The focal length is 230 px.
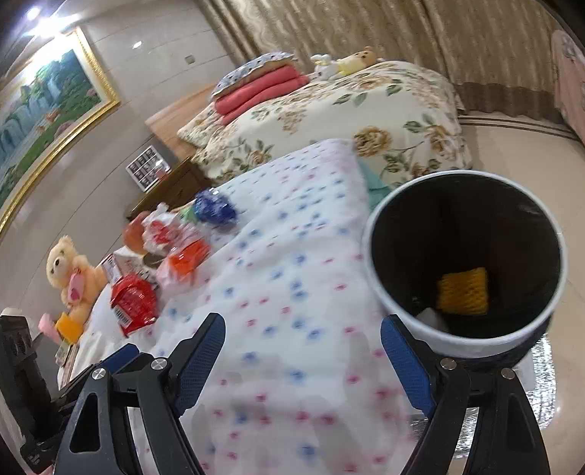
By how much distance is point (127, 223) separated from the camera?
1.38 m

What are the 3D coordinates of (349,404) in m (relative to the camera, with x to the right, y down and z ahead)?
(0.031, 0.091, 0.102)

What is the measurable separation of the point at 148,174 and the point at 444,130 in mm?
1635

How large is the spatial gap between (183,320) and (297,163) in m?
0.28

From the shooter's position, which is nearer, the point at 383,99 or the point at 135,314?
the point at 135,314

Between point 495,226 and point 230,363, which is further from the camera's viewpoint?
point 495,226

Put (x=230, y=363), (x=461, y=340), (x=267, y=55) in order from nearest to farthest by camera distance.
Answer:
(x=461, y=340) → (x=230, y=363) → (x=267, y=55)

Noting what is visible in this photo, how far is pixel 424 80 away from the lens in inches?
26.99

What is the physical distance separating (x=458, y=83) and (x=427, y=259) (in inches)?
68.33

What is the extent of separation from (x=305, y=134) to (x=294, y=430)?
3.183ft

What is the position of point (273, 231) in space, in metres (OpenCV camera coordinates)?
(-0.020, -0.006, 0.255)

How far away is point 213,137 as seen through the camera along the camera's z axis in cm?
137.1

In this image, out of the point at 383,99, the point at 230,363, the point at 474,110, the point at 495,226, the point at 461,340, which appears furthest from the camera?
the point at 474,110

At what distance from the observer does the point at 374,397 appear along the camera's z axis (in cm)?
10.2

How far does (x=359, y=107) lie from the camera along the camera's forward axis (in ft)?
2.36

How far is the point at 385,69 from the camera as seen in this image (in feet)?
2.51

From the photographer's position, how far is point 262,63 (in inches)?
42.55

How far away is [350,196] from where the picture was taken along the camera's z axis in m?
0.24

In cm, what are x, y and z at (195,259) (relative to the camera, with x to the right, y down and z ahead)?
(-11.6, 2.4, 26.1)

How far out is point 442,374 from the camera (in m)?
0.06

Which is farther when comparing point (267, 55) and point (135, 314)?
point (267, 55)

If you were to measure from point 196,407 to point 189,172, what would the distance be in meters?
1.46

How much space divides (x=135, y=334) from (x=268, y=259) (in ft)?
0.71
